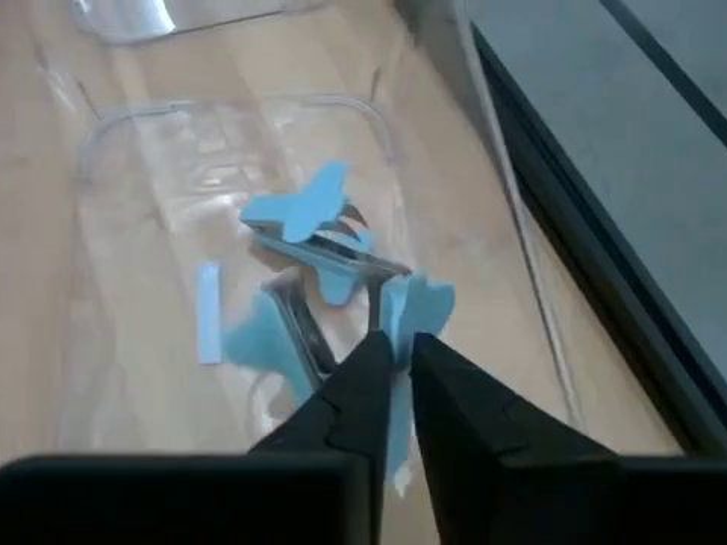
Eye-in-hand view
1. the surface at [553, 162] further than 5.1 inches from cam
yes
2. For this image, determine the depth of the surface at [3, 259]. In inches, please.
approx. 7.9 inches
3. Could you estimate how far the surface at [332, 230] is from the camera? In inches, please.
approx. 7.0 inches
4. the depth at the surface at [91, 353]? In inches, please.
approx. 7.5 inches
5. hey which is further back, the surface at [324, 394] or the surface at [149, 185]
the surface at [149, 185]
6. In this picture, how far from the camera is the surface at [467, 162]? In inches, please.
approx. 9.5 inches
